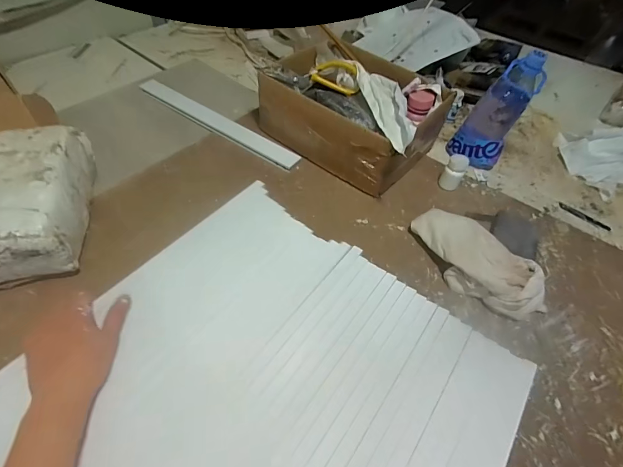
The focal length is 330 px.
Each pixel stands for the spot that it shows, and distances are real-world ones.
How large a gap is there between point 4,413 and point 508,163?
938 millimetres

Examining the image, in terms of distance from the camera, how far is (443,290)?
51.0 cm

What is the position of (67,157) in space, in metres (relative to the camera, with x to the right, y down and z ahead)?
(-0.367, -0.114, 0.500)

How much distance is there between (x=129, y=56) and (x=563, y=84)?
1268mm

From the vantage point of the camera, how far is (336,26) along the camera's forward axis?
104.5 cm

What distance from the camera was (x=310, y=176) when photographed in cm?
64.9

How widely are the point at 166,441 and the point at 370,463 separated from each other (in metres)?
0.204

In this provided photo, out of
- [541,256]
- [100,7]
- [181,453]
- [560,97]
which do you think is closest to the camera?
[181,453]

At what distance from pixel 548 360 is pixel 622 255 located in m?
0.284

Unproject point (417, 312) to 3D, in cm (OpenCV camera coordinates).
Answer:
(14.0, 10.4, 43.8)

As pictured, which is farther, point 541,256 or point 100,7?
point 100,7

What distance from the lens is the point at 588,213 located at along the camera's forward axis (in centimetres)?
68.4

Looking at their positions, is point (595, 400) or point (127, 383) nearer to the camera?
point (127, 383)

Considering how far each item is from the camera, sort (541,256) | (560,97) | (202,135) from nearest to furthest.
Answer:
(541,256)
(202,135)
(560,97)

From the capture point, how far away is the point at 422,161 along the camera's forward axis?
0.701 meters

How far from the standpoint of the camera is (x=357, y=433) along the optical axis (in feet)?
1.148

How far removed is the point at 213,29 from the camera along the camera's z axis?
1025 millimetres

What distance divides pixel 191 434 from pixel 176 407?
0.032 m

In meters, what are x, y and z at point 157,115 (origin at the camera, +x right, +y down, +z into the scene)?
(-0.333, -0.256, 0.721)

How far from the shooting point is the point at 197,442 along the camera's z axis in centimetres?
32.9

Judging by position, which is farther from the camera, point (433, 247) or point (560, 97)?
point (560, 97)

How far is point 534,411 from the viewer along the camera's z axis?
0.407m

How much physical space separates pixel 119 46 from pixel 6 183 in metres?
0.661
